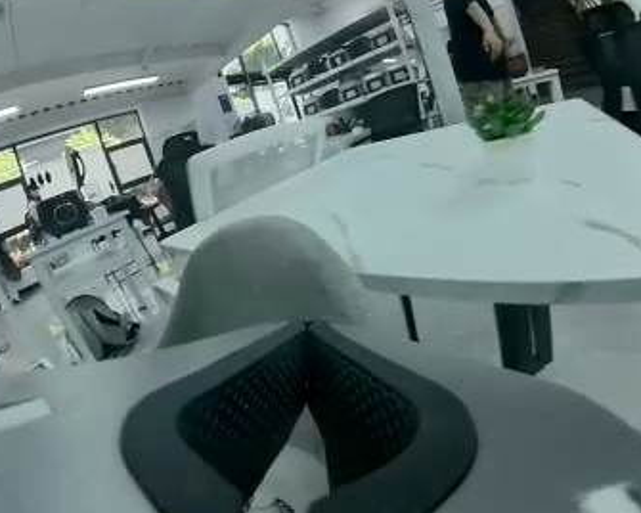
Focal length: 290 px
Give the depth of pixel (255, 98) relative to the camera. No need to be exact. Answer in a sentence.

Along the camera's viewing axis, pixel (255, 98) is 509 cm out.

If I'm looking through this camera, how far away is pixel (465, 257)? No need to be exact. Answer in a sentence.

Pixel (465, 257) lies at roughly 18 cm from the camera.

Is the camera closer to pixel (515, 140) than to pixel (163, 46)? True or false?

True

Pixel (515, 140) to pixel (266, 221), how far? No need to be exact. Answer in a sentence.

The straight-line distance between pixel (515, 140) and pixel (266, 221) is 24 cm.

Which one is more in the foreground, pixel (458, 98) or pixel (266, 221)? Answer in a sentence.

The nearer to the camera, of pixel (458, 98) and pixel (266, 221), is pixel (266, 221).

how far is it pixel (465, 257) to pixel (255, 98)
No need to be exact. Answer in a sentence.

Going straight from pixel (465, 257) to pixel (255, 98) covers 598 cm.

